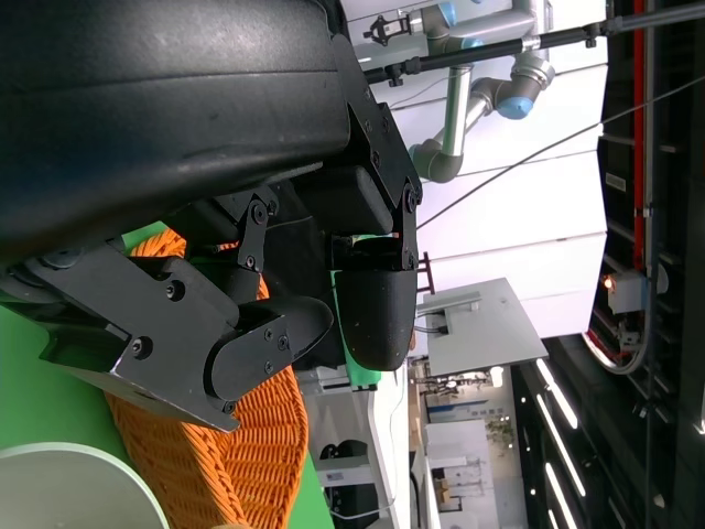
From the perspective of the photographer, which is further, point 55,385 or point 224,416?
point 55,385

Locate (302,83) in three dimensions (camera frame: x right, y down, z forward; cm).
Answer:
(-1.2, -3.7, 8.8)

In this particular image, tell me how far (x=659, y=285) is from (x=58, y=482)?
529.0cm

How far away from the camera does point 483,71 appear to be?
165.9 centimetres

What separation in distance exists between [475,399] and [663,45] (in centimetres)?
415.6

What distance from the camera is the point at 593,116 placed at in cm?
189.7

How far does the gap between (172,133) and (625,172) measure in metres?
5.686

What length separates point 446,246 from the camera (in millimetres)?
2151

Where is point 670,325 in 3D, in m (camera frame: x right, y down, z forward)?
(3.247, 0.630, 4.455)

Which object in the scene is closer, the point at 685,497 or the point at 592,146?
the point at 592,146

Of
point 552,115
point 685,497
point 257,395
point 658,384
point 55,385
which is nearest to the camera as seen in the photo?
point 55,385

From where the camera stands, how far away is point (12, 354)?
0.261 metres

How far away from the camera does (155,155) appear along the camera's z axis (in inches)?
2.45

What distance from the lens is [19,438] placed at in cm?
25.6

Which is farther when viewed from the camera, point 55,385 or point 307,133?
point 55,385

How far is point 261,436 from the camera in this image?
0.476 meters

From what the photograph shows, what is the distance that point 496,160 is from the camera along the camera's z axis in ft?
6.698

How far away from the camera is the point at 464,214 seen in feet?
6.914

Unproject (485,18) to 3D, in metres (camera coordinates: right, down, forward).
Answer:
(0.425, -0.836, 1.445)

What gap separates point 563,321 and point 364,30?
76.42 inches

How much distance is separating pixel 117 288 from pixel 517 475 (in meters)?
6.303

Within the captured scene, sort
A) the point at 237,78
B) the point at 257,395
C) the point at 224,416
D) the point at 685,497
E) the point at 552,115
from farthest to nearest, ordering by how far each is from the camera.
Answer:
the point at 685,497 → the point at 552,115 → the point at 257,395 → the point at 224,416 → the point at 237,78

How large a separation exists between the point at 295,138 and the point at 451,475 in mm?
6172
